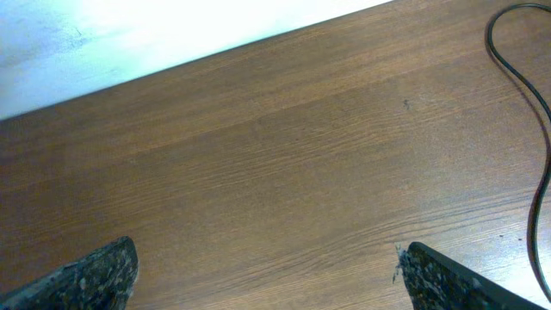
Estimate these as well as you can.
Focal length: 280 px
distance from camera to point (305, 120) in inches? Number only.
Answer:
19.5
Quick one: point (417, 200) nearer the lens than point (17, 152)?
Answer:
Yes.
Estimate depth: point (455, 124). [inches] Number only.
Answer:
18.5
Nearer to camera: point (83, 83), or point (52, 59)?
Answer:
point (52, 59)
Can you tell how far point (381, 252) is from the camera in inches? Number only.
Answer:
17.3
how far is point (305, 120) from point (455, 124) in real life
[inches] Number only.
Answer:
10.0
